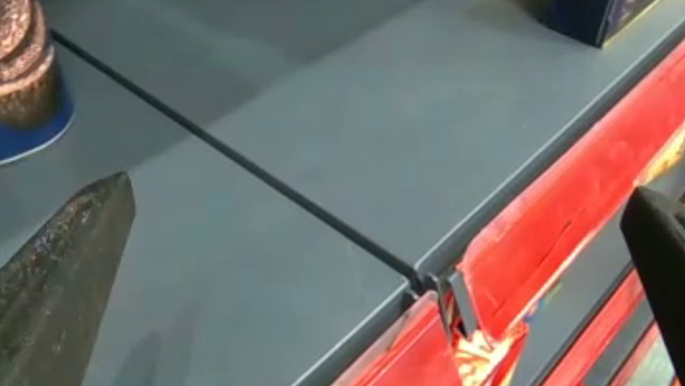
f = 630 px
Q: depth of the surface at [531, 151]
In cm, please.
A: Around 28.6 cm
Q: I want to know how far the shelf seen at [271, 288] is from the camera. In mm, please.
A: Around 226 mm
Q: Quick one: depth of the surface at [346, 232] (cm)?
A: Around 24.8 cm
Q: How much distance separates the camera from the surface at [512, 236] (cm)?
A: Around 25.7 cm
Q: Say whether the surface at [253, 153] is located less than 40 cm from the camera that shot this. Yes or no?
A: Yes
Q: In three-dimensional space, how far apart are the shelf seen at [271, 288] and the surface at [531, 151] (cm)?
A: Around 13.7 cm
